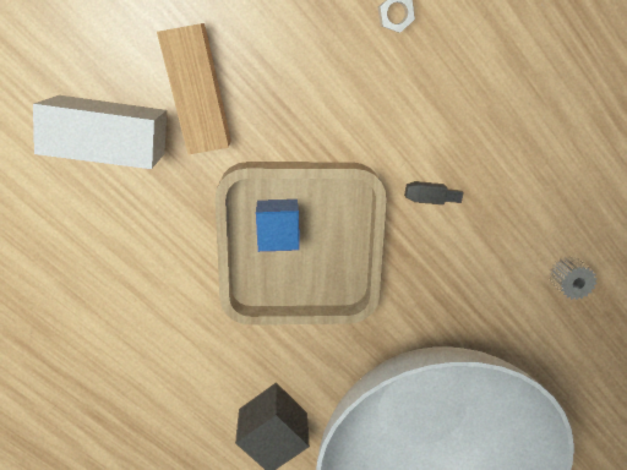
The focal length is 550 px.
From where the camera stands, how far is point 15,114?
1.143 ft

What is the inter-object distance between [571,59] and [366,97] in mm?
134

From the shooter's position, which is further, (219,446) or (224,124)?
(219,446)

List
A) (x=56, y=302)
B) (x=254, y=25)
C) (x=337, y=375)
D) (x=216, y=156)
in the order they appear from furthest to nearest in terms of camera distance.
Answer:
(x=337, y=375) > (x=56, y=302) > (x=216, y=156) > (x=254, y=25)

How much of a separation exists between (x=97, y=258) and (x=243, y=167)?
126mm

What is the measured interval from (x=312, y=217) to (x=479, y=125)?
0.418 ft

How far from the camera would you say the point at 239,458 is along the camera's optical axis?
1.503 ft

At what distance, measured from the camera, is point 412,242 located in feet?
1.299

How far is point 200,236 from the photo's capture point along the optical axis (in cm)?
38.5

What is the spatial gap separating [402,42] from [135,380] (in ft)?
1.024

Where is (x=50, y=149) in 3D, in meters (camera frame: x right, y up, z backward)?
(-0.152, 0.049, -0.319)

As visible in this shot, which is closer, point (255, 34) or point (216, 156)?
point (255, 34)

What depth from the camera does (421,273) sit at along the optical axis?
15.96 inches

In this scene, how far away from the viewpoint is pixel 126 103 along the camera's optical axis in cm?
35.0

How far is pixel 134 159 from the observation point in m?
0.324

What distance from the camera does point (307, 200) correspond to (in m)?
0.377

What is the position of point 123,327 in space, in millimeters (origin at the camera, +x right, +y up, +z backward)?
(-141, -68, -408)
